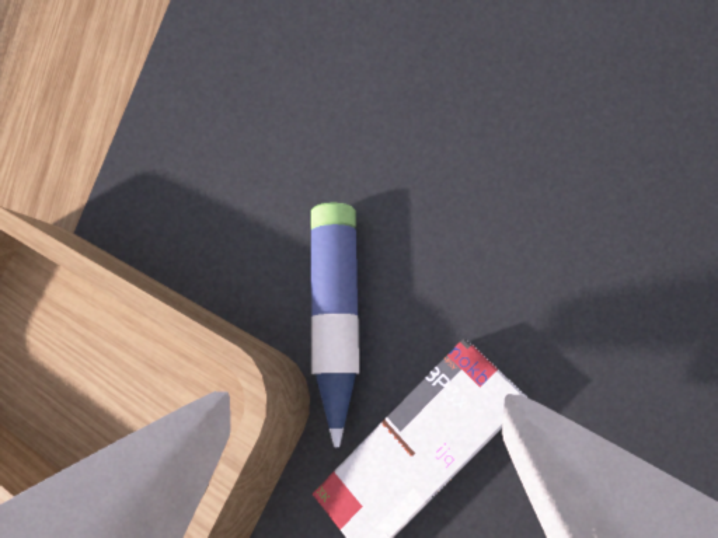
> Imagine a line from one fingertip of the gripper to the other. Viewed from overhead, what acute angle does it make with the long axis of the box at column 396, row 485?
about 45 deg
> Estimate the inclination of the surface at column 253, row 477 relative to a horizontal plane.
about 90 deg
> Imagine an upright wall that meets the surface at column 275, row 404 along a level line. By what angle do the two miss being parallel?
about 0 deg
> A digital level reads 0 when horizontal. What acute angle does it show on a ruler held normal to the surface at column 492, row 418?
about 90 deg
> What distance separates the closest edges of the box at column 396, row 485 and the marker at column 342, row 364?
about 0.5 centimeters
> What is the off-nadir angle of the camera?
about 21 deg
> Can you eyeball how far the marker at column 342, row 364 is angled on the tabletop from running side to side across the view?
about 89 deg
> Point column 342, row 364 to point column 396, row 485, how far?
about 4.3 centimeters
